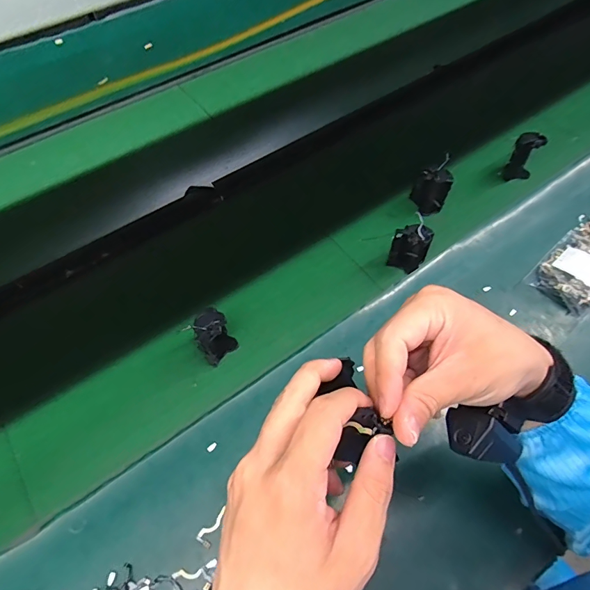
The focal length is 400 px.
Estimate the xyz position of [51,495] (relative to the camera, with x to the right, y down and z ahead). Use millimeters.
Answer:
(-271, 223, 444)

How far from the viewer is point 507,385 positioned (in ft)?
0.801

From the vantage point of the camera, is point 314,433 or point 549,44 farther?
point 549,44

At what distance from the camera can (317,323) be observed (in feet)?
1.806

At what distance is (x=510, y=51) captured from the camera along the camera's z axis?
40.91 inches

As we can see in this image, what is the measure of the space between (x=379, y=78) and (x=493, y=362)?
3.282 ft

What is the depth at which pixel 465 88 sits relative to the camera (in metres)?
1.170

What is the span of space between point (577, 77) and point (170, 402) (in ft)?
4.363

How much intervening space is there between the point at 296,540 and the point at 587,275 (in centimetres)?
56.3

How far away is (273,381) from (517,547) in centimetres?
31.4

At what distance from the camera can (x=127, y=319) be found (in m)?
0.635

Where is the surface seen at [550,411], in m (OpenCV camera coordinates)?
(0.171, 0.078, 0.264)

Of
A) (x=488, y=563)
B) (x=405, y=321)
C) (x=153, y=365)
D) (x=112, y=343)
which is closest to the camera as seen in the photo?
(x=405, y=321)

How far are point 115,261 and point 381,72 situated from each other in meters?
0.819

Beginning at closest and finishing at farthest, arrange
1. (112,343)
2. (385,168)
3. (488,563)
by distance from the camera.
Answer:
(488,563) < (112,343) < (385,168)

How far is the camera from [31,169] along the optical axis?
2.352 feet

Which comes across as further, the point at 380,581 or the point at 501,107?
the point at 501,107

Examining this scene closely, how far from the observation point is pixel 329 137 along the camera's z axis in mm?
876

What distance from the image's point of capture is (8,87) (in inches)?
32.77

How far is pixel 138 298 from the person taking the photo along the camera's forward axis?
652 millimetres

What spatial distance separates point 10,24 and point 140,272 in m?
0.546

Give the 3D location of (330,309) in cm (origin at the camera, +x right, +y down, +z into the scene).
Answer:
(4.9, 2.1, 56.0)

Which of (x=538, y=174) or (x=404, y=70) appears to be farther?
(x=404, y=70)
